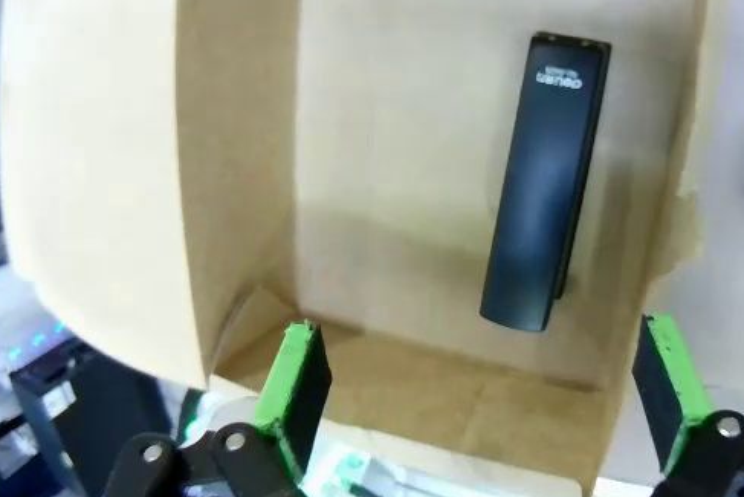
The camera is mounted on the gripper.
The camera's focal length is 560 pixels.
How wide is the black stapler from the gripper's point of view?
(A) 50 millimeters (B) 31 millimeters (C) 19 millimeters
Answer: B
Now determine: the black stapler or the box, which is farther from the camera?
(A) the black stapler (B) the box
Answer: B
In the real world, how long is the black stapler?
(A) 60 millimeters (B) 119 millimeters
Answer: B
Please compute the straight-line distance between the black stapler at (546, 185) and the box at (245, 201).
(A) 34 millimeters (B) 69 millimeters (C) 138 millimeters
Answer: C
